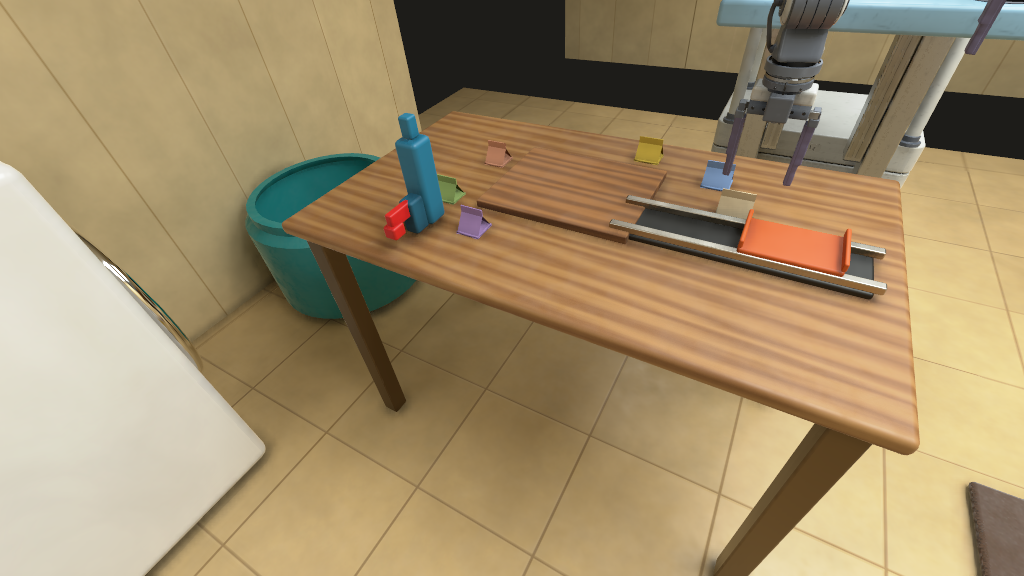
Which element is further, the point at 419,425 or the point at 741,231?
the point at 419,425

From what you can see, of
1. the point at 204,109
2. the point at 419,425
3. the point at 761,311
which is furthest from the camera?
the point at 204,109

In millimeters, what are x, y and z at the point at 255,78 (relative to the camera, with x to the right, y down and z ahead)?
(-939, -767, 1643)

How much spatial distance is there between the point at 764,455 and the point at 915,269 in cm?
111.0

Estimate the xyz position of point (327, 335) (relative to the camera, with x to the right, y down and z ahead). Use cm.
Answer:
(-69.5, 17.9, 169.1)

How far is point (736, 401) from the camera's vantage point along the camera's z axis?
53.58 inches

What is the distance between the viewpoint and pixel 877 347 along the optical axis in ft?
1.980

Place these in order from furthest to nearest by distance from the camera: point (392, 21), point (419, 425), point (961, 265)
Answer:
1. point (392, 21)
2. point (961, 265)
3. point (419, 425)

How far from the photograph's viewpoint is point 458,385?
148.0cm

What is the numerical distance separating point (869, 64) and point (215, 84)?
374.6 cm

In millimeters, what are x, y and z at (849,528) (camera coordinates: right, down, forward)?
(818, 583, 1088)

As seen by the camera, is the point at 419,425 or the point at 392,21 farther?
the point at 392,21

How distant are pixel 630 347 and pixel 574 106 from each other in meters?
2.845

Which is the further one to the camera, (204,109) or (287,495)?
(204,109)

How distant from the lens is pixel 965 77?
2.778 m

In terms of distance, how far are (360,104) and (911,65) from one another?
77.17 inches

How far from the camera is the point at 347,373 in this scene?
1.551 meters

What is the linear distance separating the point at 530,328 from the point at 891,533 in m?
1.104

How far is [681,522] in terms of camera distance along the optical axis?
1125 mm

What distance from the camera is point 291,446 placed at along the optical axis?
4.467 ft

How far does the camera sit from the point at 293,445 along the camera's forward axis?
1364 mm

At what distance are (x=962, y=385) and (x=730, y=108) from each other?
1082 millimetres

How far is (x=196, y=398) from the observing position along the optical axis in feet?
3.588
